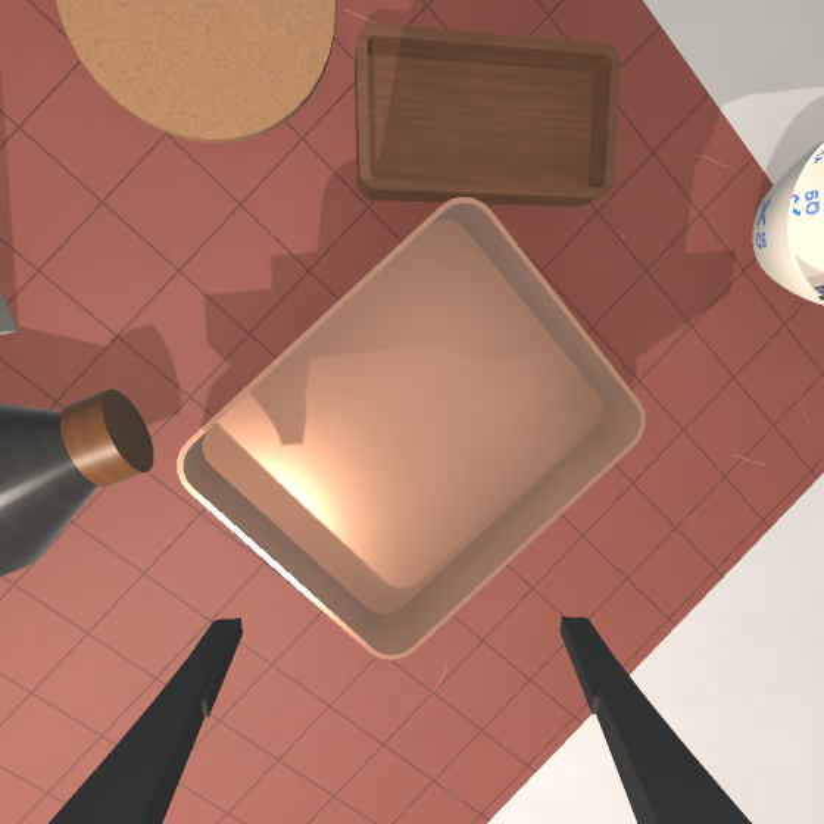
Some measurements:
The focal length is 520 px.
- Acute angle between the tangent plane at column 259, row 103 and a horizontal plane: 0 degrees
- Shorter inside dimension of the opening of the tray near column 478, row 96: 1.8 in
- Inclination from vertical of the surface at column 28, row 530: 36 degrees
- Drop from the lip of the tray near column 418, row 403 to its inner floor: 1.1 in
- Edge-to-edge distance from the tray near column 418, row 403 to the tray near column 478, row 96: 0.2 in
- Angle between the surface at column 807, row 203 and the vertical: 90 degrees
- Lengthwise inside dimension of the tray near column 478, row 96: 3.6 in
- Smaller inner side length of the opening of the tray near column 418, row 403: 4.5 in
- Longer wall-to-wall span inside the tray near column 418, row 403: 5.5 in
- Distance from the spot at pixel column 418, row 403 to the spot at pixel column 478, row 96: 4.8 in
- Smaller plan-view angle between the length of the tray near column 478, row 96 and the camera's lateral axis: 0 degrees
